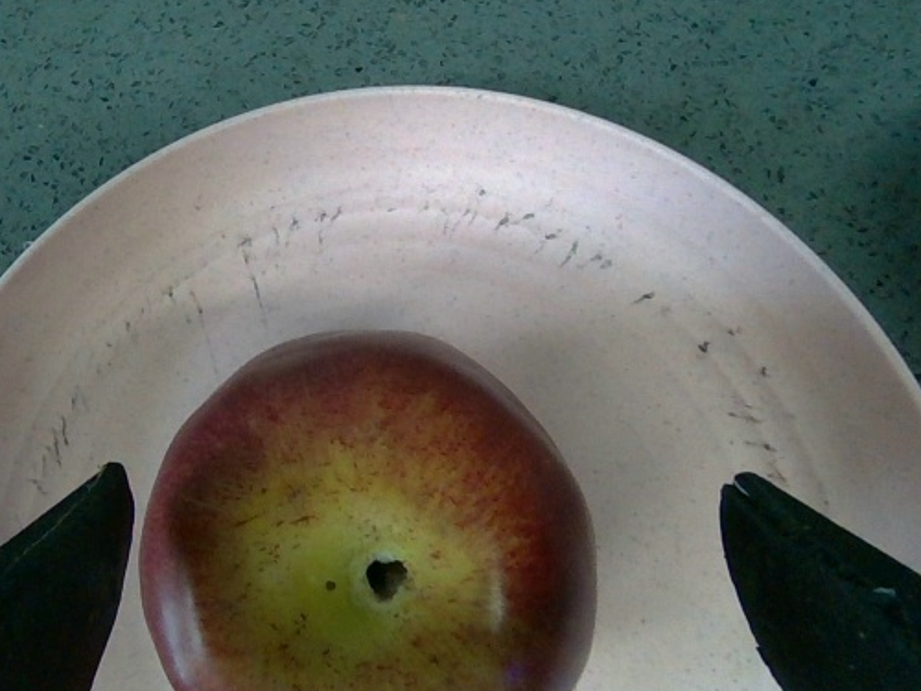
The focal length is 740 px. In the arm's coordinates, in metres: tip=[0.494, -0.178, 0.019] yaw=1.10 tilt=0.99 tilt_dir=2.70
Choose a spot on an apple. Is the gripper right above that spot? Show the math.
Apple: pixel (367, 546)
Spot straight below the gripper: (420, 495)
Gap right in the image ≈ -0.007 m
Gap up in the image ≈ -0.006 m
Image right, in the arm's axes = (cos(yaw), sin(yaw)) = (cos(1.10), sin(1.10)) = (0.454, 0.891)
Image up, in the arm's axes = (-sin(yaw), cos(yaw)) = (-0.891, 0.454)
Move = gap right × image right + gap up × image up = -0.007 × (0.454, 0.891) + (-0.006) × (-0.891, 0.454) = (0.002, -0.009) m
New position = tip + move = (0.494, -0.178) + (0.002, -0.009) = (0.496, -0.187) m
Distance to move = √(0.002² + (-0.009)²) = 0.009 m
Lined up (within 0.02 m)? 0.009 < 0.02, so yes
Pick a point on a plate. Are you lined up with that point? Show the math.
Plate: pixel (678, 339)
Spot straight below the gripper: (420, 495)
Gap right in the image ≈ 0.068 m
Gap up in the image ≈ 0.056 m
Image right, in the arm's axes = (cos(yaw), sin(yaw)) = (cos(1.10), sin(1.10)) = (0.454, 0.891)
Image up, in the arm's axes = (-sin(yaw), cos(yaw)) = (-0.891, 0.454)
Move = gap right × image right + gap up × image up = 0.068 × (0.454, 0.891) + 0.056 × (-0.891, 0.454) = (-0.019, 0.086) m
New position = tip + move = (0.494, -0.178) + (-0.019, 0.086) = (0.475, -0.092) m
Distance to move = √((-0.019)² + 0.086²) = 0.088 m
Lined up (within 0.02 m)? 0.088 ≥ 0.02, so no
